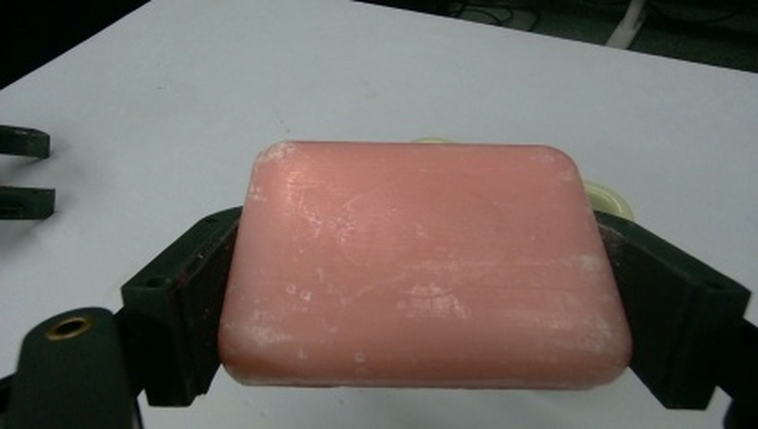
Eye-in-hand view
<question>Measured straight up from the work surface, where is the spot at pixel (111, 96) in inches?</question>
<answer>0.0 inches</answer>
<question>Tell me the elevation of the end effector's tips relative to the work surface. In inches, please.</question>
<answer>3.8 inches</answer>
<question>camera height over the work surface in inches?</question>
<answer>7.6 inches</answer>
